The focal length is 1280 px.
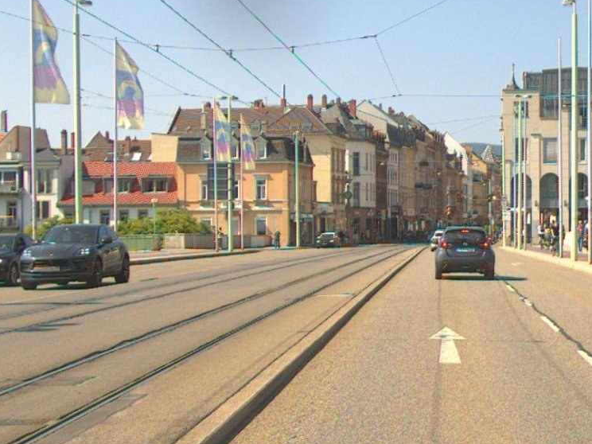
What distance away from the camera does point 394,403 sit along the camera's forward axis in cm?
1109

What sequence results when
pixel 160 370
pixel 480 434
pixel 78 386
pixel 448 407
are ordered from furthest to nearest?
pixel 160 370 > pixel 78 386 > pixel 448 407 > pixel 480 434

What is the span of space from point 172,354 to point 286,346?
1.31 meters

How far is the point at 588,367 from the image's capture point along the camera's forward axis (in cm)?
1351

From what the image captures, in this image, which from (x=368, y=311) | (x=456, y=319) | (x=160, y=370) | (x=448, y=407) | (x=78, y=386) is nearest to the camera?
(x=448, y=407)

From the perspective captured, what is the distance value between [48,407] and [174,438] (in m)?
2.25

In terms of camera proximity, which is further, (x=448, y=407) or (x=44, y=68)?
(x=44, y=68)

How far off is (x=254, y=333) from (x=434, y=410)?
675cm

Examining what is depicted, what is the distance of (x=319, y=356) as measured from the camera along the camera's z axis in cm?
1490

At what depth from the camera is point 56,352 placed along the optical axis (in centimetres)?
1487

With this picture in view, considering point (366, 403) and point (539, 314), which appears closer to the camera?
point (366, 403)

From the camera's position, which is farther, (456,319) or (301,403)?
(456,319)

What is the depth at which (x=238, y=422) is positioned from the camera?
31.8 feet

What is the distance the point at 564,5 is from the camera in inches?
2141

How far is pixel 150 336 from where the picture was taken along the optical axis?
675 inches

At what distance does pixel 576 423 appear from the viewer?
970 cm

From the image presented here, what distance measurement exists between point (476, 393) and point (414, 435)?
7.94ft

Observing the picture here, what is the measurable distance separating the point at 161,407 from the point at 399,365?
4.09 metres

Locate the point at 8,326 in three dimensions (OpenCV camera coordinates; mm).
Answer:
(-4074, 1432, 19184)

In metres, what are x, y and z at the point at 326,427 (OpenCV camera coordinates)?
(0.23, 1.47, 9.72)

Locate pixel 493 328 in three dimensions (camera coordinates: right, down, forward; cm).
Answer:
(290, 149, 1875)

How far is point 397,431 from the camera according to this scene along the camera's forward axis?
31.1 ft

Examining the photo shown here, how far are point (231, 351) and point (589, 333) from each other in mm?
5939
